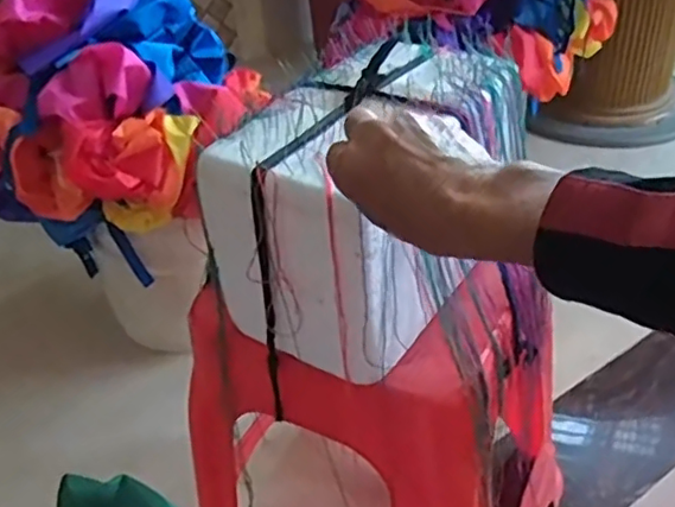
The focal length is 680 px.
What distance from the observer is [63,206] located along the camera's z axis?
95.4 cm

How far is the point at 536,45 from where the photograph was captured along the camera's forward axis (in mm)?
1212

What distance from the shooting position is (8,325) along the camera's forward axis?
149.1 centimetres

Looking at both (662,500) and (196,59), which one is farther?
(196,59)

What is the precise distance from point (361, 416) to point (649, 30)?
1457mm

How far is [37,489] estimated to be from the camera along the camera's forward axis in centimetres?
101.8

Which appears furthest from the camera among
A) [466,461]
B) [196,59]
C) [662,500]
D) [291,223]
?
[196,59]

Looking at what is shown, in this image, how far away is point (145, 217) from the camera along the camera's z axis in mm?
1040

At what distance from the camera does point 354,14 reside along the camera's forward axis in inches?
53.13

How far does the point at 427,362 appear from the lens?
0.564 meters

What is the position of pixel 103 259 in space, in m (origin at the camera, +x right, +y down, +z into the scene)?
(-0.384, 0.009, 1.147)

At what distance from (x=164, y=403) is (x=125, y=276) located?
0.220m

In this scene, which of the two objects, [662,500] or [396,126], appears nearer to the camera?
[396,126]

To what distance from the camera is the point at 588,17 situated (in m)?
1.250

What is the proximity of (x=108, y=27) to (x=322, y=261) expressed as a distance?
2.045 ft

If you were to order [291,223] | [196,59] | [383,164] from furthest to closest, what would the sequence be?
[196,59]
[291,223]
[383,164]

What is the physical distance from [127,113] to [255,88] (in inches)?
12.28

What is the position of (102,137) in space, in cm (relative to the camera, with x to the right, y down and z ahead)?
(-31.2, -15.5, 92.0)

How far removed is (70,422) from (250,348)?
60.9cm

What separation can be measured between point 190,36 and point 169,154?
0.673 feet

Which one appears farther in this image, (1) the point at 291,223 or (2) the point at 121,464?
(2) the point at 121,464

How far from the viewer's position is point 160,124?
3.142 feet

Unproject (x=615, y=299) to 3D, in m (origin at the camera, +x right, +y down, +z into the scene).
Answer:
(0.117, 0.020, 0.284)
